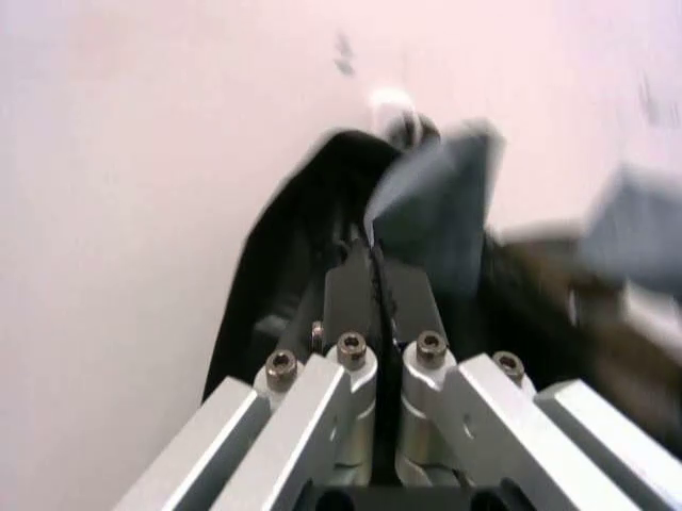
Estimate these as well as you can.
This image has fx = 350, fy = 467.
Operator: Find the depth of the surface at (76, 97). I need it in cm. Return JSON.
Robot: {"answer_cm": 23.1}
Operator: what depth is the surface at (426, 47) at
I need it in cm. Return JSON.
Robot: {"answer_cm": 36.0}
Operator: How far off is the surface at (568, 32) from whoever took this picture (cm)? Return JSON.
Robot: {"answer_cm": 46.2}
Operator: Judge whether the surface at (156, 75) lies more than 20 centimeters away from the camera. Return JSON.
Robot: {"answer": true}
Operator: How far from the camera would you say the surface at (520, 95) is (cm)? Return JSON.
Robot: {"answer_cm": 42.2}
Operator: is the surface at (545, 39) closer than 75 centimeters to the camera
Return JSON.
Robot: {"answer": true}
